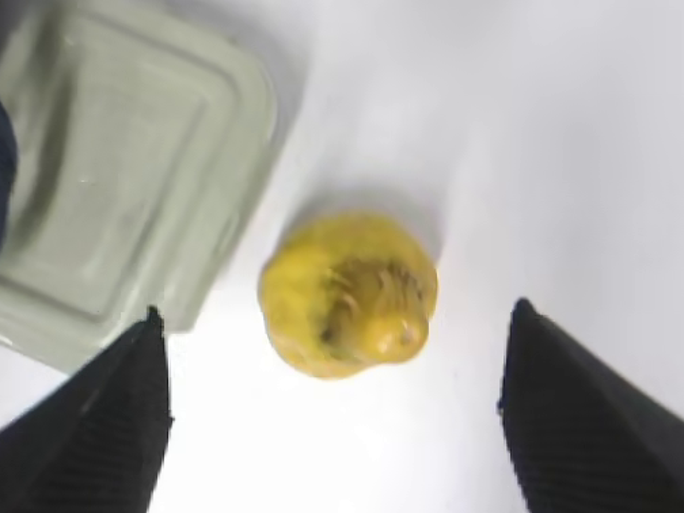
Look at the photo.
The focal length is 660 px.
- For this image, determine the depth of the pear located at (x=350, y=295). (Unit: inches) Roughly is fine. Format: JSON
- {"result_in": 10}
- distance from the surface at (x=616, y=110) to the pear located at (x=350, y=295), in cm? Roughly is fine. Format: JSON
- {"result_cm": 16}
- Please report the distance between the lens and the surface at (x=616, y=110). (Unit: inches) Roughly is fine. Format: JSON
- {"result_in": 12}
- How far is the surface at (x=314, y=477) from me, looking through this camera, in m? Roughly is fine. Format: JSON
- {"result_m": 0.33}
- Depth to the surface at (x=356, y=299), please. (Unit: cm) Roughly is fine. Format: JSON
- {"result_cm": 26}
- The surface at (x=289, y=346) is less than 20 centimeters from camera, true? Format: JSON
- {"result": false}
